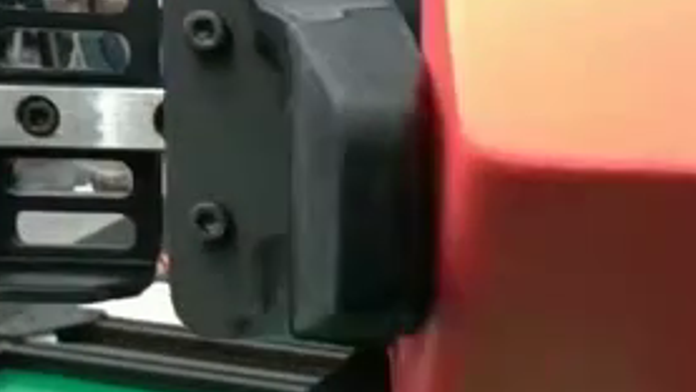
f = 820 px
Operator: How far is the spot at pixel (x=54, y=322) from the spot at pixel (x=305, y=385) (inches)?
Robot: 9.5
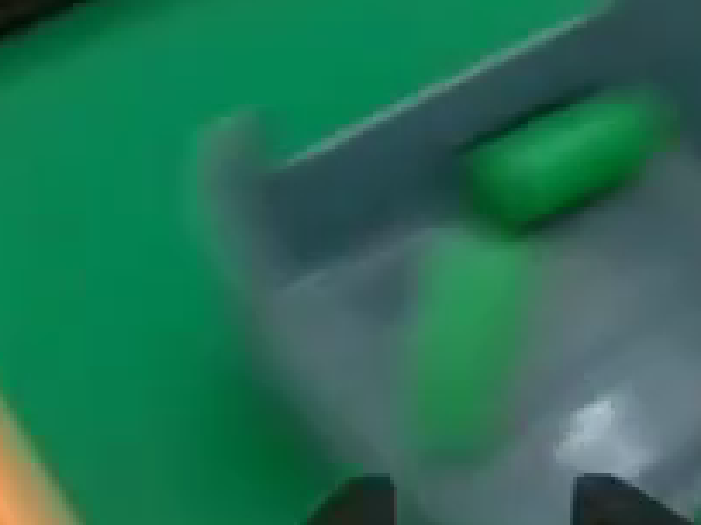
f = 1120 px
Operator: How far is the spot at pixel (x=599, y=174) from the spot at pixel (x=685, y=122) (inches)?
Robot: 1.9
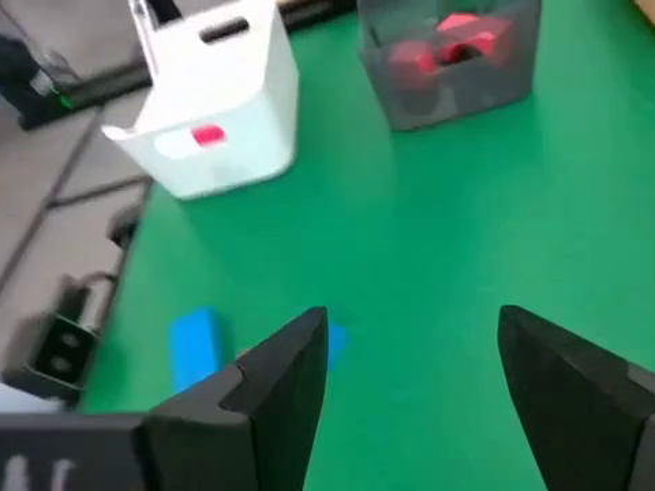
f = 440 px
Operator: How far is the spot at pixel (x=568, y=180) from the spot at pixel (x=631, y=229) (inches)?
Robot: 2.0
